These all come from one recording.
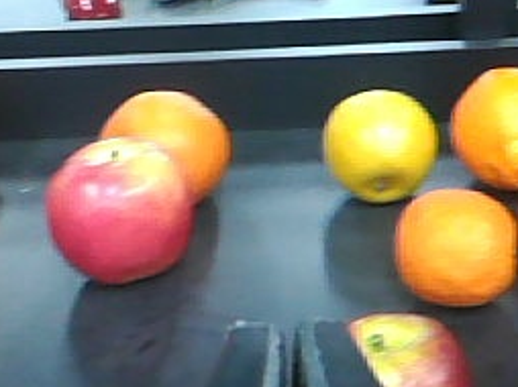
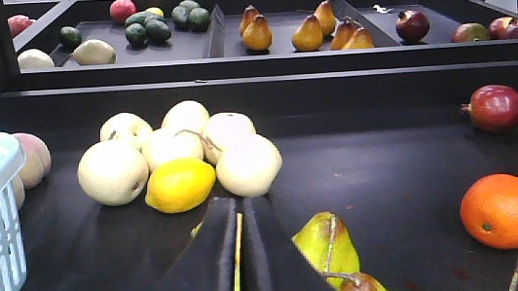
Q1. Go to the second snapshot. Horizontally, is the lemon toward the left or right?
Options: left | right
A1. left

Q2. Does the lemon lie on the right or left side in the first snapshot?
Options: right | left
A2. right

